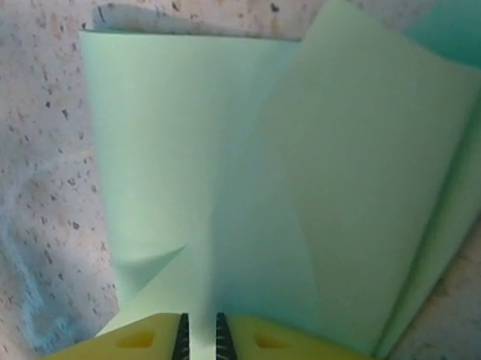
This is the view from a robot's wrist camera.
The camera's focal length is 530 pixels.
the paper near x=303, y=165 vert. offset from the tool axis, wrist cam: Up 1.5 inches.
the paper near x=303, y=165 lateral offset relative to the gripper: Right 0.5 inches.
